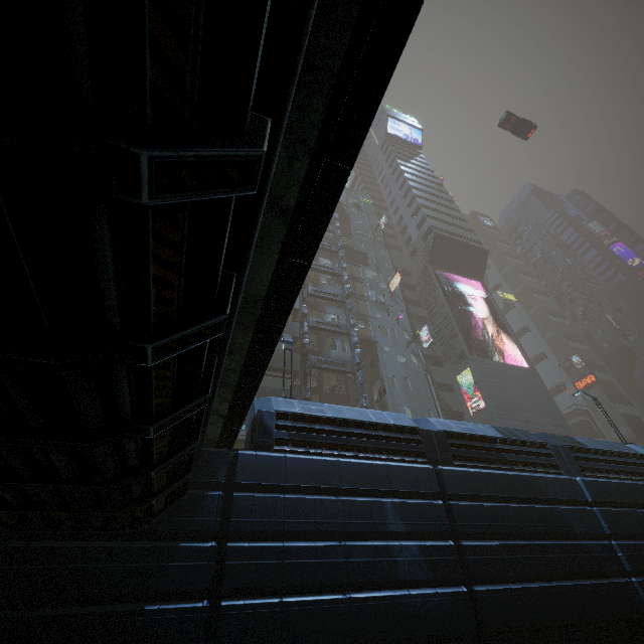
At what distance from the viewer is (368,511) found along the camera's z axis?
810 cm

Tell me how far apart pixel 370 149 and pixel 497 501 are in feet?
255

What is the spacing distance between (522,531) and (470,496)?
169cm

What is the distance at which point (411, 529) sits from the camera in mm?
8188

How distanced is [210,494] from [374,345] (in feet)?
85.2

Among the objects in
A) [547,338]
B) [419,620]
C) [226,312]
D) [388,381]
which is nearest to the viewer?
[226,312]

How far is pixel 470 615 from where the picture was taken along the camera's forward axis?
7402 mm

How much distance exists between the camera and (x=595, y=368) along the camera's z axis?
5197cm

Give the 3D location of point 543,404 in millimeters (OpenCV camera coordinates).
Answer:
(21953, 8114, 31859)

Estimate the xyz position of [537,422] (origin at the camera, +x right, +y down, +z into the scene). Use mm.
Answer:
(19952, 9255, 29766)

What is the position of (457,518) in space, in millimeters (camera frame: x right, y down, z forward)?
(3707, 5389, 8820)

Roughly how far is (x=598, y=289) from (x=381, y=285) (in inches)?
2445

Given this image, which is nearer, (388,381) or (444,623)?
(444,623)

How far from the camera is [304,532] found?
24.1ft

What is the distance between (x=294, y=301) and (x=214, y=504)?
17.5 ft

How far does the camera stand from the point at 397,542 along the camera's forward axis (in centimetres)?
791

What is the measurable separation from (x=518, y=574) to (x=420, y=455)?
3629 millimetres

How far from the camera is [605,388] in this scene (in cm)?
4944

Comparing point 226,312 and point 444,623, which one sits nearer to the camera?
point 226,312

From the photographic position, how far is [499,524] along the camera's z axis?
9156 millimetres

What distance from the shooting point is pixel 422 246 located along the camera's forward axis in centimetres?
4469

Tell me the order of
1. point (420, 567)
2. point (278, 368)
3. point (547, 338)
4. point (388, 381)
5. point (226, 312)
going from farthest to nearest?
point (547, 338)
point (388, 381)
point (278, 368)
point (420, 567)
point (226, 312)

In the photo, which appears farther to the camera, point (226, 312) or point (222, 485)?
point (222, 485)
